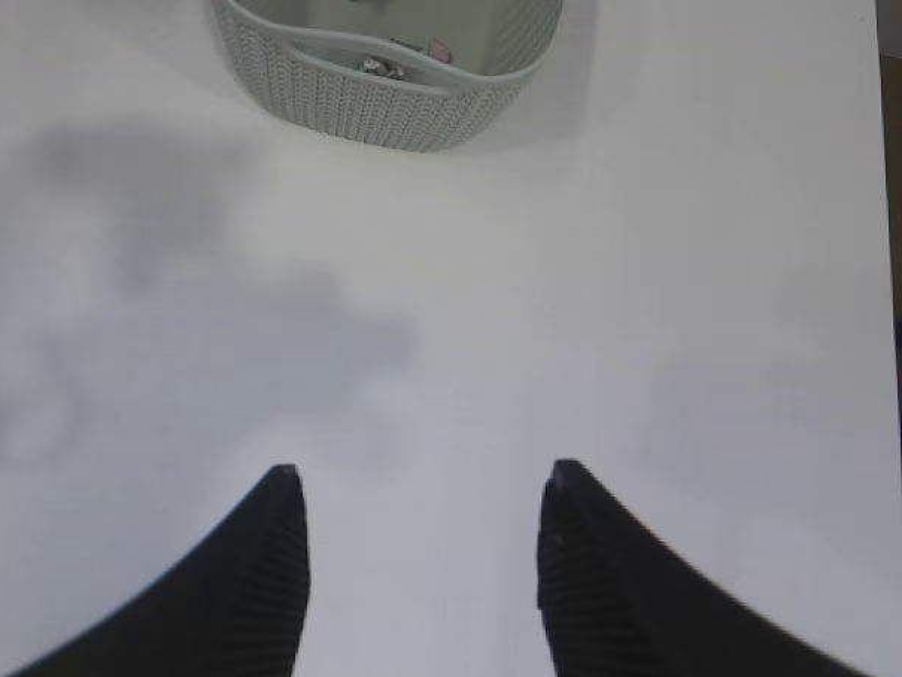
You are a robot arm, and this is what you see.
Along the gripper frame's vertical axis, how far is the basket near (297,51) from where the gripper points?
up by 5.3 cm
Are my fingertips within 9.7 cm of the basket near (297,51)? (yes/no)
no
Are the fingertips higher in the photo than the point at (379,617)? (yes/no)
yes
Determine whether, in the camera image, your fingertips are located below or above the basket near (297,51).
below
